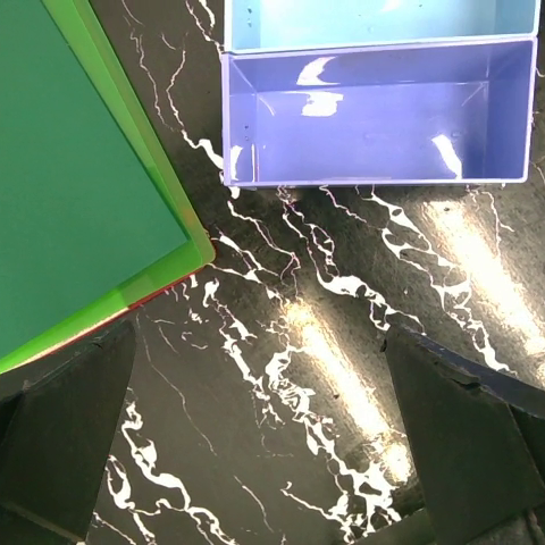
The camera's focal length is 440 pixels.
side offset the green binder at (76, 19): 5.8in left
